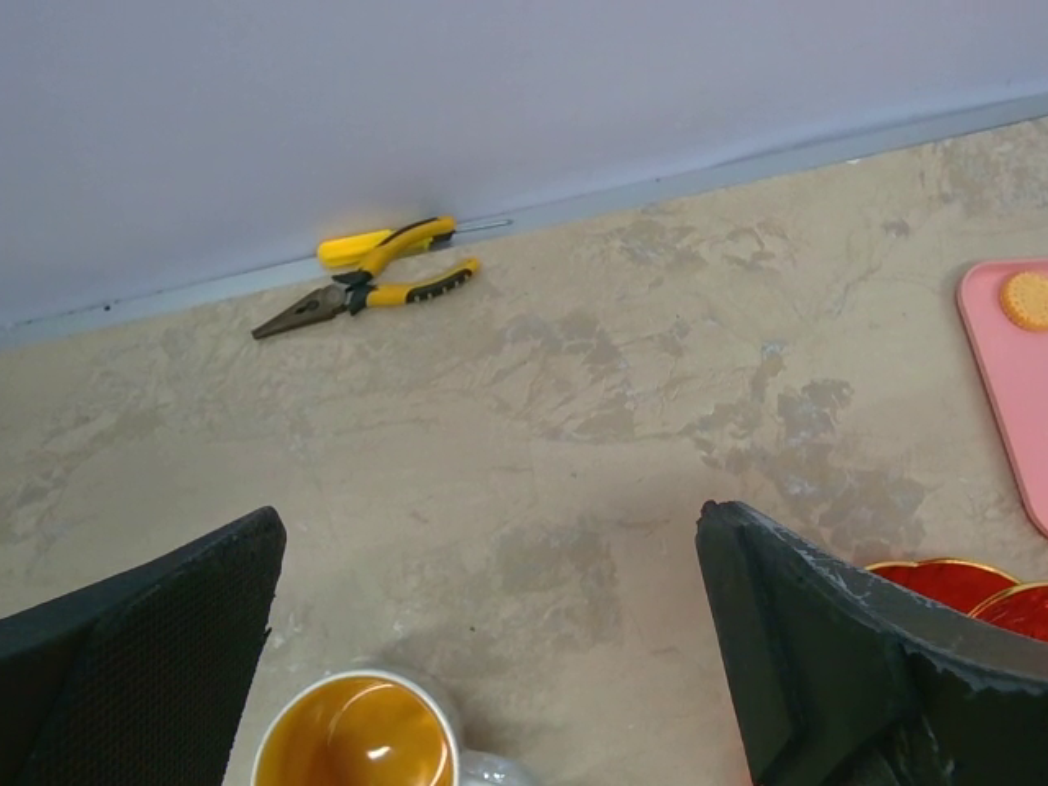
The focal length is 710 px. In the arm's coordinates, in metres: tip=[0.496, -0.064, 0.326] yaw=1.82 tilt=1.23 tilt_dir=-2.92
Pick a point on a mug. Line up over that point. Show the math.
Mug: at (367, 729)
Spot straight below the gripper: (491, 635)
Error right in the image ≈ -0.069 m
Error up in the image ≈ -0.052 m
Image right, in the arm's axes = (cos(yaw), sin(yaw)) = (cos(1.82), sin(1.82)) = (-0.247, 0.969)
Image up, in the arm's axes = (-sin(yaw), cos(yaw)) = (-0.969, -0.247)
Move = error right · image right + error up · image up = -0.069 · (-0.247, 0.969) + (-0.052) · (-0.969, -0.247) = (0.067, -0.054) m
New position = tip + move = (0.496, -0.064) + (0.067, -0.054) = (0.563, -0.118) m
Distance to move = √(0.067² + (-0.054)²) = 0.086 m
Lined up to begin with (within 0.02 m)? 0.086 ≥ 0.02, so no
